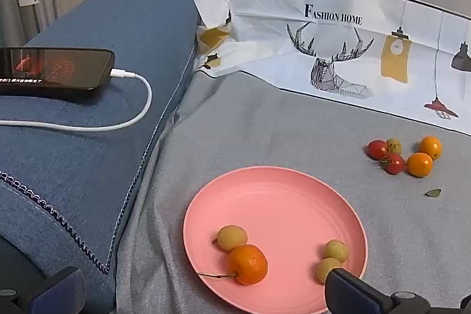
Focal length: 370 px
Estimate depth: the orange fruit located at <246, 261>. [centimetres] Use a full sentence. The scene depth at the orange fruit located at <246, 261> is 33.8 centimeters.
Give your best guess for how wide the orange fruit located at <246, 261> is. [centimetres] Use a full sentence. The width across the orange fruit located at <246, 261> works out to 3.3 centimeters.
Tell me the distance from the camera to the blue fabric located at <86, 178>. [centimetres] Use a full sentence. From where the picture was taken, the blue fabric located at <86, 178> is about 29.4 centimeters away.
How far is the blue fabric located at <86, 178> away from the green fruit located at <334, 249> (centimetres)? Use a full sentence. Taking depth into account, the blue fabric located at <86, 178> and the green fruit located at <334, 249> are 25.4 centimeters apart.
